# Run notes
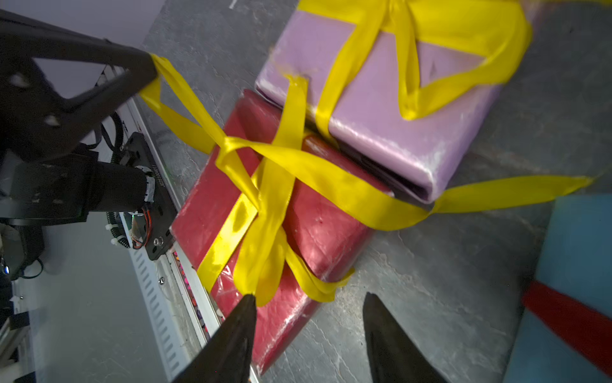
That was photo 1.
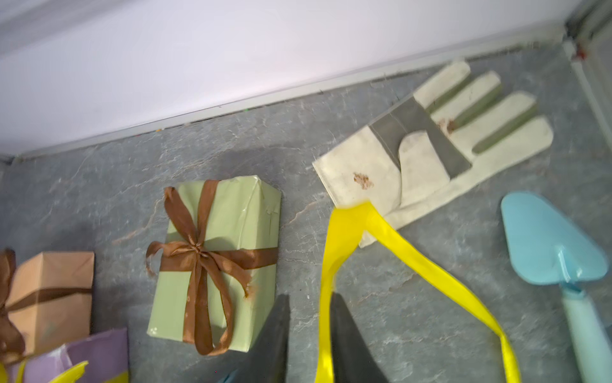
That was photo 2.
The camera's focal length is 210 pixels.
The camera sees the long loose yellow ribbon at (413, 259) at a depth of 10 inches.
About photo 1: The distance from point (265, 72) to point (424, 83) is 4 inches.
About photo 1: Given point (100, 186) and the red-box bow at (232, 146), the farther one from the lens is point (100, 186).
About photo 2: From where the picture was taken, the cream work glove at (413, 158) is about 11 inches away.
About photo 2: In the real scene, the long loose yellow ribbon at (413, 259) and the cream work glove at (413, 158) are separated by 5 inches, point to point.
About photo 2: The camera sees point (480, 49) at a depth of 12 inches.
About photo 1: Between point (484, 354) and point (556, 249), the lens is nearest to point (556, 249).
